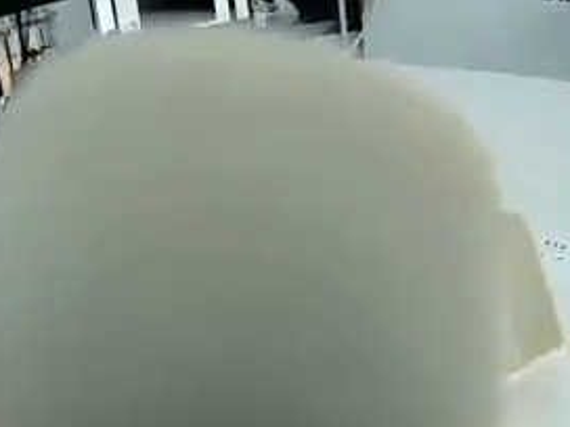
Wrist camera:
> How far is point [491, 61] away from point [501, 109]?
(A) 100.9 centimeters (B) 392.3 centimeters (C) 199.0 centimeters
C
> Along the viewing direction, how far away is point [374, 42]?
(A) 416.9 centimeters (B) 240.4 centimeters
B
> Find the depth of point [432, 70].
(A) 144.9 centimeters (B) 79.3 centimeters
B
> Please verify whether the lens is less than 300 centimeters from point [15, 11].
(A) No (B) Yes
B
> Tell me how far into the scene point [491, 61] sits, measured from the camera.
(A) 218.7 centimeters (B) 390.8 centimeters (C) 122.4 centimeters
A
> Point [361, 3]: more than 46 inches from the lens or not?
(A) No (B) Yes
B
